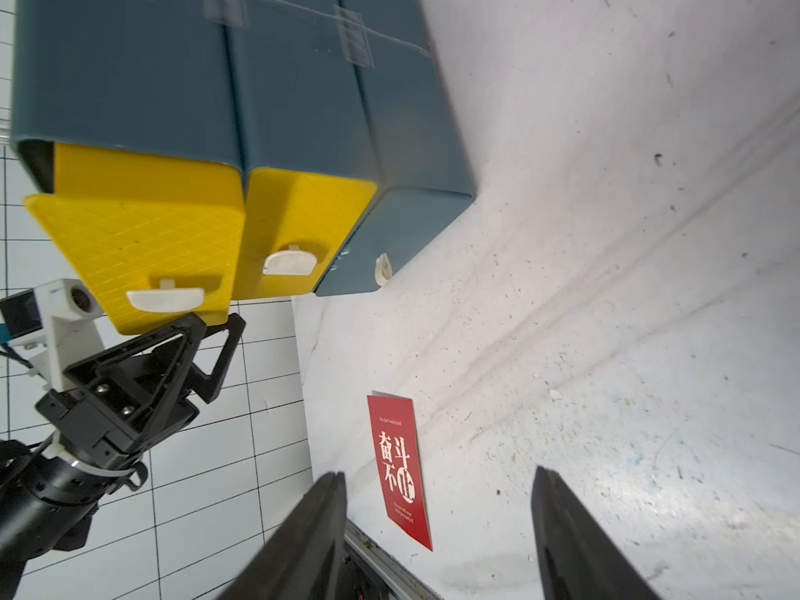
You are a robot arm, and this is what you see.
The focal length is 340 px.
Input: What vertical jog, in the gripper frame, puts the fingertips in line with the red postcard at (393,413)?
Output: 192mm down
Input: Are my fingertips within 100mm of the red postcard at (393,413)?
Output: no
